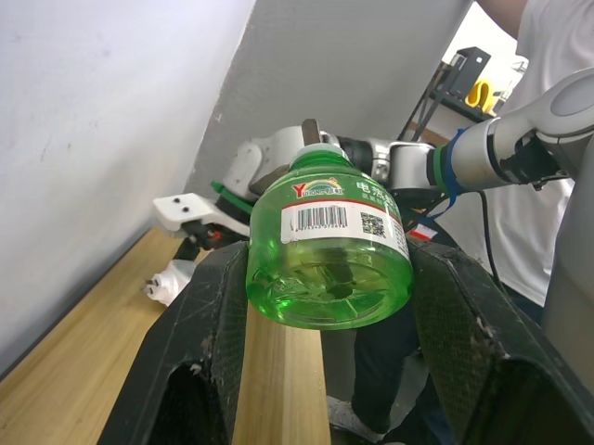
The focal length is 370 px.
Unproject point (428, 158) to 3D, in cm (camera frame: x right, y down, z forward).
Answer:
(12.9, -6.3, 34.7)

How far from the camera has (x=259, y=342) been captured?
16.45 inches

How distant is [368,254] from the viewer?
0.09 m

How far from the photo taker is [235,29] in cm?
57.7

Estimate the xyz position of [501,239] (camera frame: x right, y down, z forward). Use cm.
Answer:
(45.7, 3.3, 79.6)

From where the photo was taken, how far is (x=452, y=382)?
0.07m

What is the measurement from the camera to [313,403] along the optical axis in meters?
0.37

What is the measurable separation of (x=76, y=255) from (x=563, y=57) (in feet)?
2.84

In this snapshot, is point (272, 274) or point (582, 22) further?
point (582, 22)

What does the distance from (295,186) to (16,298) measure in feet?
0.93

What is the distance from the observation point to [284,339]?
1.437 ft

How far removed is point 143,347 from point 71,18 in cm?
22.4

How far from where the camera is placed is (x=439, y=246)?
89 millimetres

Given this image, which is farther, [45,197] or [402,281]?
[45,197]

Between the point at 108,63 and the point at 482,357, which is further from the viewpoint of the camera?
the point at 108,63

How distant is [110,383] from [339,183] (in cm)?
31.0

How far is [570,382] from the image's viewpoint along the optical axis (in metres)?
0.06

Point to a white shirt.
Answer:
[488, 232]
